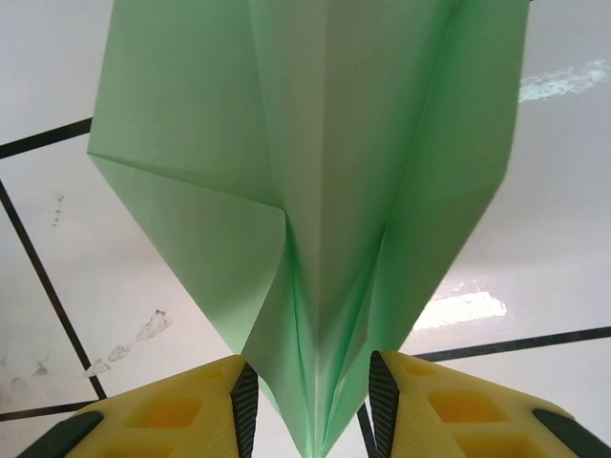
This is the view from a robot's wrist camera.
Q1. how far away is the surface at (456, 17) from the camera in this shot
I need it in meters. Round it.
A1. Approx. 0.09 meters

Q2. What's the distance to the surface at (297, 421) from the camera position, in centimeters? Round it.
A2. Approx. 11 centimeters

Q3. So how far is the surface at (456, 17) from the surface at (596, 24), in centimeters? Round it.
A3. Approx. 3 centimeters

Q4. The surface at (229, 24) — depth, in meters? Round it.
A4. Approx. 0.09 meters

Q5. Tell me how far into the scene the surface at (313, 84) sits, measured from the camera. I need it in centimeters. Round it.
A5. Approx. 10 centimeters

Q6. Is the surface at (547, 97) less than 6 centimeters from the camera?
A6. No

